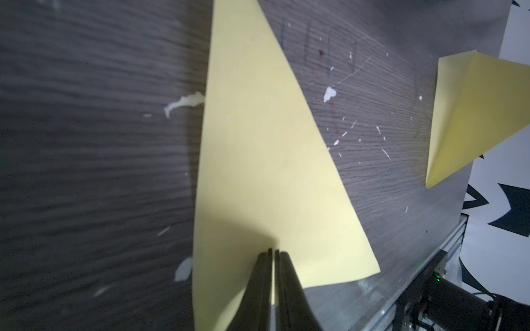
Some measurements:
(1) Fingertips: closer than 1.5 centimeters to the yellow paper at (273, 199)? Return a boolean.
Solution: false
